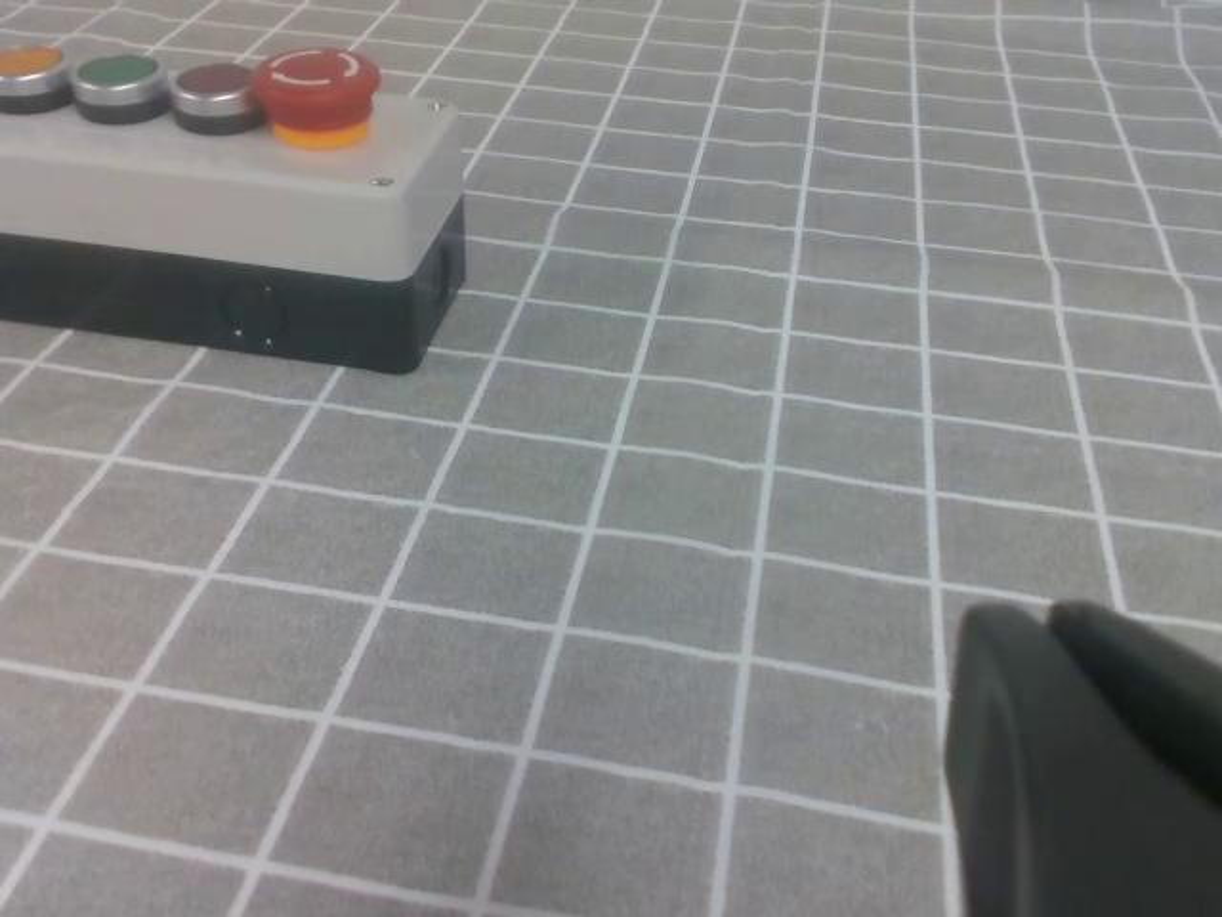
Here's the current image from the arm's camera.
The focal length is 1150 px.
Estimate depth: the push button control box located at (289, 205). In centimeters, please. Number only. 34.6
